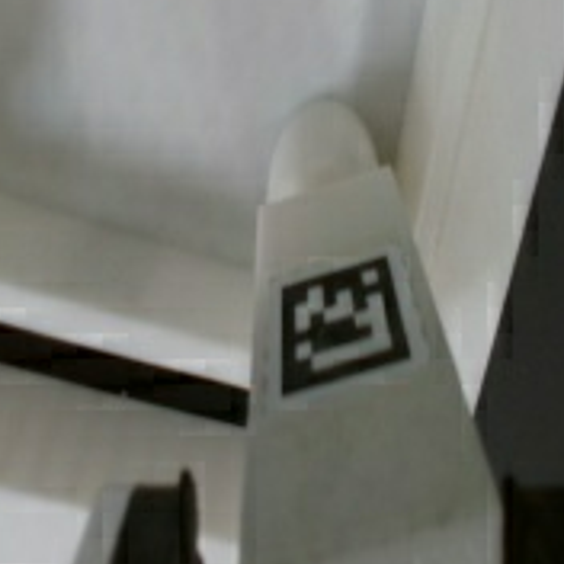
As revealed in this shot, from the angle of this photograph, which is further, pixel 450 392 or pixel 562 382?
pixel 562 382

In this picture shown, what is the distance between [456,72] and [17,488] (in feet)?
0.46

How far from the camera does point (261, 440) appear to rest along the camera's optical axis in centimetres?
7.6

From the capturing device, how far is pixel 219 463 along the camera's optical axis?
17.4 cm

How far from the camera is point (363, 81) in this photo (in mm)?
145

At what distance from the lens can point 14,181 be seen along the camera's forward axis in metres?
0.15

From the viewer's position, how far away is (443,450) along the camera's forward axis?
6.7 centimetres

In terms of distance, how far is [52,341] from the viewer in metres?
0.17

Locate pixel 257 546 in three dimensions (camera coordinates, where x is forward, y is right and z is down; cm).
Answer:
(6.6, -0.3, 1.9)

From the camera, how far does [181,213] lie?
0.16 metres

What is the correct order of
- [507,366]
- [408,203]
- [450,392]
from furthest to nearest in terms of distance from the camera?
[507,366] → [408,203] → [450,392]

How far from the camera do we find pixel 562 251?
0.16m

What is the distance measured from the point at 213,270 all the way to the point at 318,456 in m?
0.09

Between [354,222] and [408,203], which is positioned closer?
[354,222]

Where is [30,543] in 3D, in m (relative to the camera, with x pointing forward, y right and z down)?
(0.157, -0.074, 0.044)

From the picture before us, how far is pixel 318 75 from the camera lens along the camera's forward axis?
5.69 inches

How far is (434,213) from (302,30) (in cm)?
4.7

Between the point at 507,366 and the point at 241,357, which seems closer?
the point at 241,357

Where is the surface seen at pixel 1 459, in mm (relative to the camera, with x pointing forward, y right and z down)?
(159, -84, 30)

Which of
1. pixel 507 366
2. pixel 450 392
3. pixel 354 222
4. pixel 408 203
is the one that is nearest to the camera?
pixel 450 392

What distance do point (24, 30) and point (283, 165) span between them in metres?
0.07

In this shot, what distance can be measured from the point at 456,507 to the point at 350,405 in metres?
0.02
